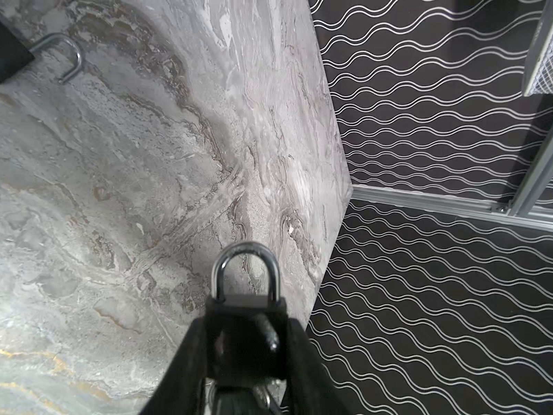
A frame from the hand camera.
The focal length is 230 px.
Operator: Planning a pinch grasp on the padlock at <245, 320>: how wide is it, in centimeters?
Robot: 2.9
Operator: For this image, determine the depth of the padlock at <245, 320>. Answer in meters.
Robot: 0.081
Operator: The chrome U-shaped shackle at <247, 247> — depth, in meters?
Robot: 0.089
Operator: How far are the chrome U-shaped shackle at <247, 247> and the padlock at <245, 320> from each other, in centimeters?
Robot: 2.4
